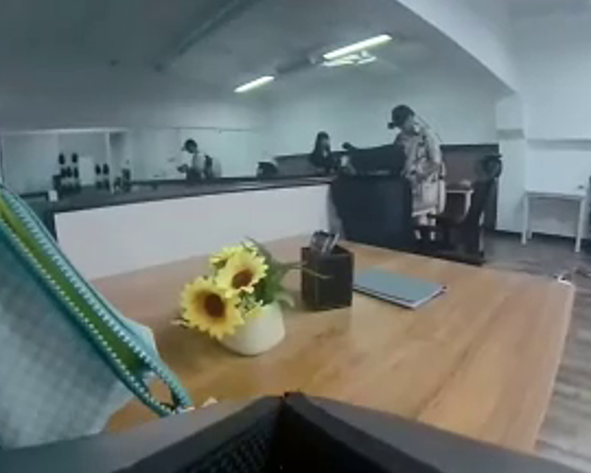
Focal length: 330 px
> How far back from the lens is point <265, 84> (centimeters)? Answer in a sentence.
Point <265, 84> lies at roughly 497.5 cm from the camera.
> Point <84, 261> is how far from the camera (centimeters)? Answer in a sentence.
Point <84, 261> has a depth from the camera of 84.0 cm.
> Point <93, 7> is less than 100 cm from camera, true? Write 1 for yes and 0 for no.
0
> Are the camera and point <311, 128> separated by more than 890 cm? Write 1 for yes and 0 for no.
0
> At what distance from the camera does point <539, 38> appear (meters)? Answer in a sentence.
The camera is separated from point <539, 38> by 3.519 m.
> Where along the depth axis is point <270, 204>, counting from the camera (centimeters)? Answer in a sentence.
The camera is separated from point <270, 204> by 129.4 cm.
